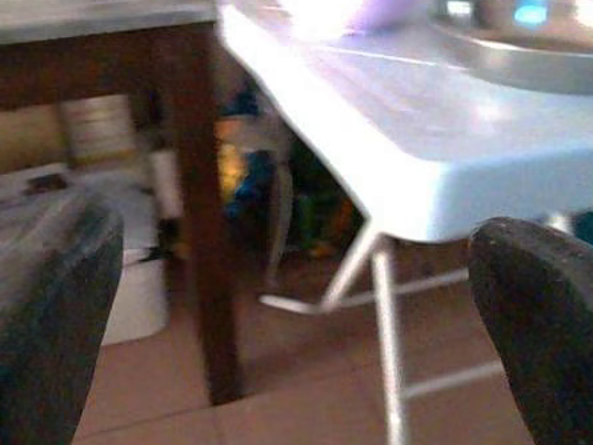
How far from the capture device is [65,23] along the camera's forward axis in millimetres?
523

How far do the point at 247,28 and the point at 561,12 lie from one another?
0.838ft

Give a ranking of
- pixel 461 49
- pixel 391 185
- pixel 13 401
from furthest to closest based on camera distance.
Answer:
pixel 461 49 → pixel 391 185 → pixel 13 401

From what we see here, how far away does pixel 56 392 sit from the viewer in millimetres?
71

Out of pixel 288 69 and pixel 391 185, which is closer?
pixel 391 185

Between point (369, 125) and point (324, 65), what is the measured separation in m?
0.109

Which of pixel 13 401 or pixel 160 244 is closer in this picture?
pixel 13 401

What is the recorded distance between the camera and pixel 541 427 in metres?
0.083

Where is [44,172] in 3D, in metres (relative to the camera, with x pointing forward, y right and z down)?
(1.048, -0.503, -0.099)

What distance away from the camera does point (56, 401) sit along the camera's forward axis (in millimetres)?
71

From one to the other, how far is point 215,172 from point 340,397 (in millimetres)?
520

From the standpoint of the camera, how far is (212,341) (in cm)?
89.7

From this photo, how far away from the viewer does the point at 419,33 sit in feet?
1.434

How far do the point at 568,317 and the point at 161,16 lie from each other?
0.560m

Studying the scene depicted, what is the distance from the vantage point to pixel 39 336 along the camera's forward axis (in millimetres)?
63

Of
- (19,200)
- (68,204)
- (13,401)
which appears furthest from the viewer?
(19,200)

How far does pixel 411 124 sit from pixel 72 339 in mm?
248

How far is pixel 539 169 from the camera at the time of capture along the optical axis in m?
0.265

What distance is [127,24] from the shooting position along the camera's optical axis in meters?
0.544

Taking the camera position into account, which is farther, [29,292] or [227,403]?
[227,403]

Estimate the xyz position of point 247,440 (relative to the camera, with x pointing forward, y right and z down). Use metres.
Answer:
(0.933, -0.085, 0.368)

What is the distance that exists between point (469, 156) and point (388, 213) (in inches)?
1.82

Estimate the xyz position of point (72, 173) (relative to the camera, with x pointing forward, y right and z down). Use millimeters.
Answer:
(1096, -466, -101)
